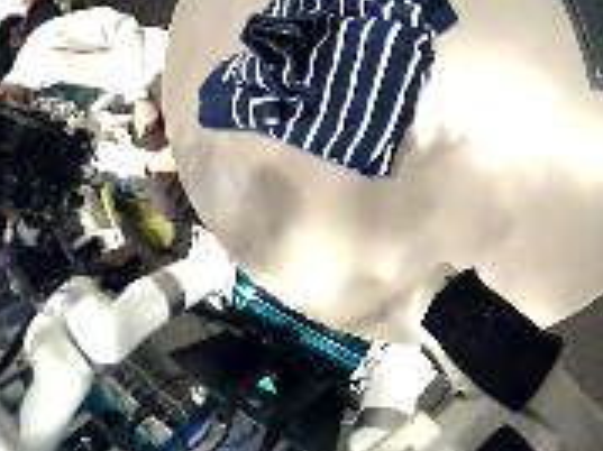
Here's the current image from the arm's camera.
- depth at the spot at pixel (193, 11): 0.37 metres
- far object the spot at pixel (288, 284) vs the spot at pixel (395, 213): the spot at pixel (288, 284)
- sensor-to-spot at pixel (240, 324) distance: 0.60 metres
- measured distance the spot at pixel (193, 11) to the spot at pixel (298, 143): 0.37 metres
- the spot at pixel (352, 331) distance from viewpoint: 0.39 metres
